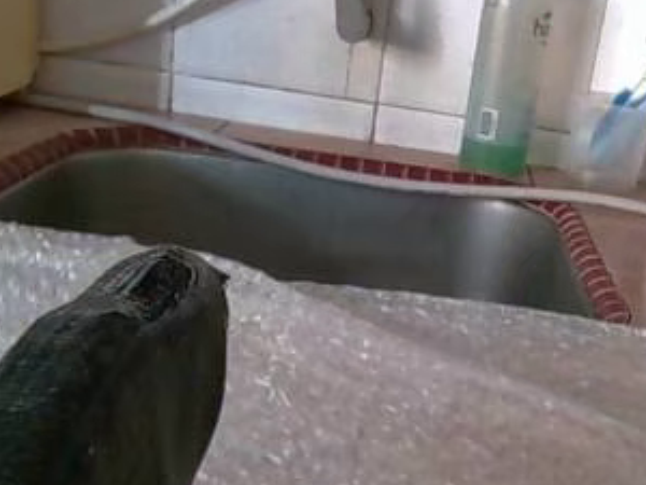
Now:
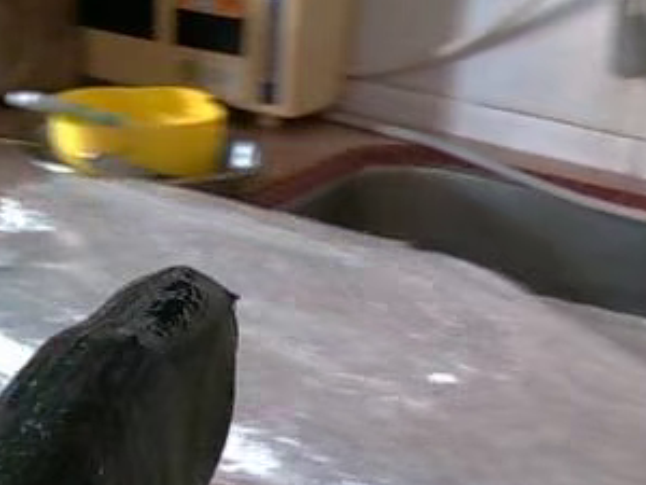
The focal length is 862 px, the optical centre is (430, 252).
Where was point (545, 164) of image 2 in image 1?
[278, 137]
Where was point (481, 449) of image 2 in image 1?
[246, 466]
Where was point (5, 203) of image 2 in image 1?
out of view
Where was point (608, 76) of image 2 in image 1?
[332, 40]
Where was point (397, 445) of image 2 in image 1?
hidden
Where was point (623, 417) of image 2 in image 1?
[396, 403]
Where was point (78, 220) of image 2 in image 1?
out of view
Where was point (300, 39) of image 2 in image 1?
out of view
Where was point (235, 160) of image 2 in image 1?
out of view
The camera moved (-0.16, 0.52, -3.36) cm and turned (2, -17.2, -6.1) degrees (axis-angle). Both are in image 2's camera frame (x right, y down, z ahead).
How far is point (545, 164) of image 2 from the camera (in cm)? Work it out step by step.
In image 1: (278, 137)
Lens distortion: small
Corrected for the turn = (278, 137) rotated by (-2, 17.2, 6.1) degrees = (550, 167)
Shift in x = 550 - 545 = 5 px, too small to triangulate
Depth ~ 81.0 cm
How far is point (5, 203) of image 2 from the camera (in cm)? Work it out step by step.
In image 1: out of view, so can't triangulate
Depth ~ 42.7 cm
